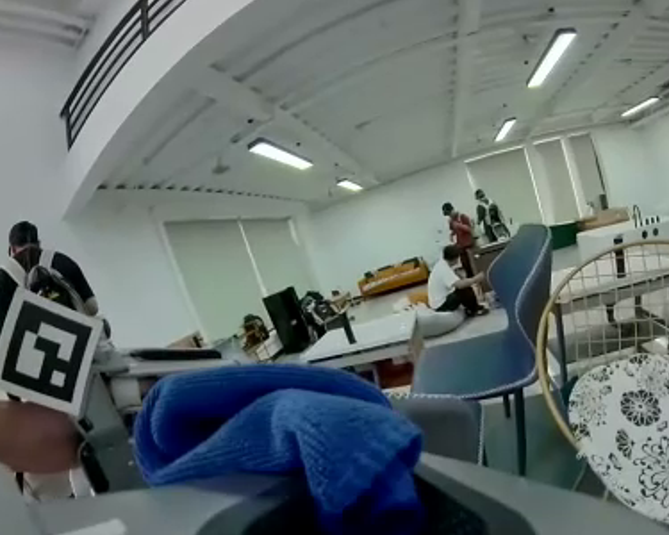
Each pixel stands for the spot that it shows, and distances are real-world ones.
The spot at pixel (181,309) lies at a distance from the spot at pixel (248,189) of about 2.42 m.
The spot at pixel (537,412) lies at roughly 0.85 m from the camera.
From the lens, the spot at pixel (503,459) is about 0.73 m away.
The distance from the camera to the spot at pixel (181,309) is 3.23 m.
Ranking the spot at pixel (489,166) and the spot at pixel (256,134) by depth, the farther comes out as the spot at pixel (489,166).
The picture puts the spot at pixel (330,494) at a depth of 0.06 m.
Going straight from the spot at pixel (330,494) to the spot at pixel (489,166) covers 6.09 m.
